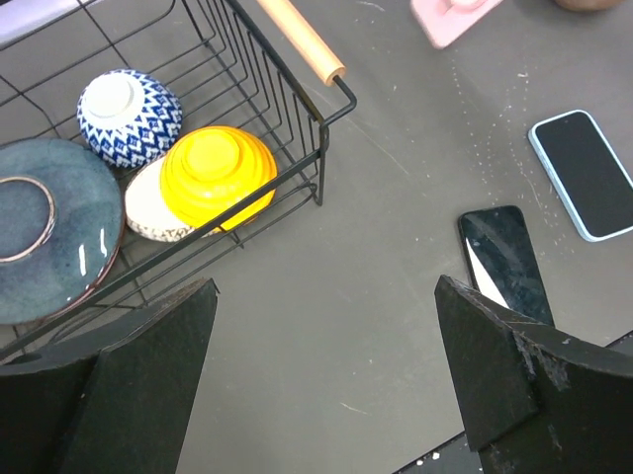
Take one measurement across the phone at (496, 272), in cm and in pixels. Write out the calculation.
Physical span: about 7.3 cm
Opposite edges: (470, 280), (536, 261)
Span in pixels = sqrt((536 - 470)^2 + (280 - 261)^2) = 69 px
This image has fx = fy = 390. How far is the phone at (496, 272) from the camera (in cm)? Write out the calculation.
Depth = focal length * physical span / span in pixels = 390 * 7.3 / 69 = 41.3 cm
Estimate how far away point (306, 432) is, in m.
0.387
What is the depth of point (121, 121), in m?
0.406
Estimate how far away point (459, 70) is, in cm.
48.8
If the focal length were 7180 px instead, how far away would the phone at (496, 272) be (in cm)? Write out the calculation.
Depth = focal length * physical span / span in pixels = 7180 * 7.3 / 69 = 759.6 cm
